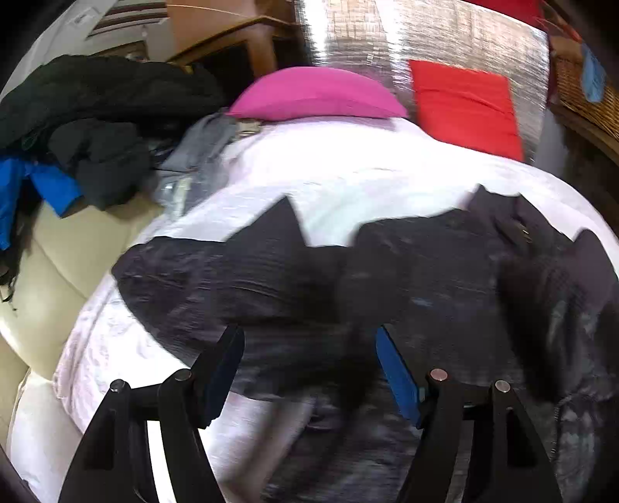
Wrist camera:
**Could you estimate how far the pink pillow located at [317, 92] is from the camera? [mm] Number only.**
414

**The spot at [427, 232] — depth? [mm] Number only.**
266

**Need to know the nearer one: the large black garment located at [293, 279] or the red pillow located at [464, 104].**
large black garment

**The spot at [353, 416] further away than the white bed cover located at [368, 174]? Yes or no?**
No

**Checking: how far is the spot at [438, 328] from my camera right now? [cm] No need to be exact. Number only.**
18

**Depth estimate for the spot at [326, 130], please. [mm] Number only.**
471

